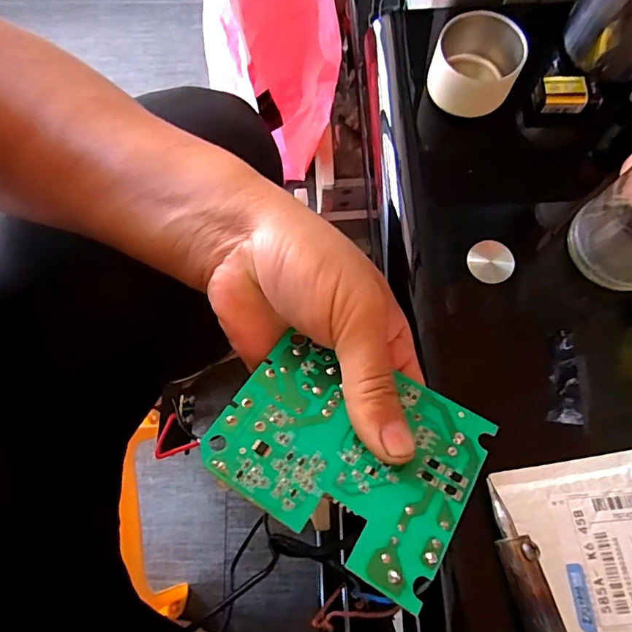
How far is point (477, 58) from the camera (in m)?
0.350
